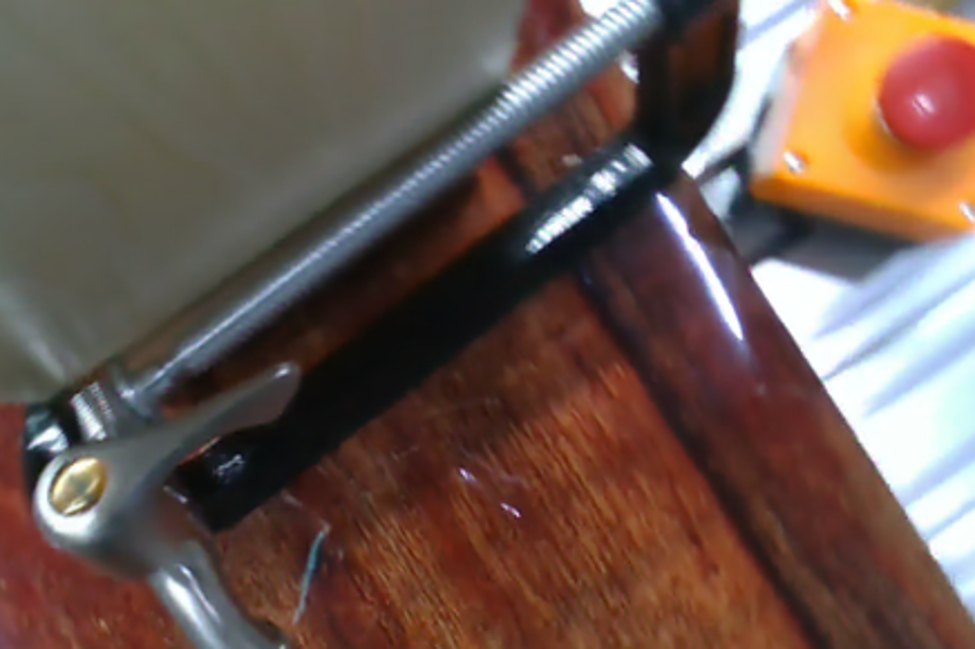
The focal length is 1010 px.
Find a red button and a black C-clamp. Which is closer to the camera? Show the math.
Red button: at (893, 101), depth ~ 34.8 cm
Black C-clamp: at (412, 305), depth ~ 38.8 cm
Depths: 34.8 < 38.8
Closer to the camera: red button
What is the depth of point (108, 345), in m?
0.292
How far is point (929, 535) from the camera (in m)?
0.422
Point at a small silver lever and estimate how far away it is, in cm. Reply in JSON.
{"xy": [155, 538], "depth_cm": 25.4}
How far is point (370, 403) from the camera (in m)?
0.412
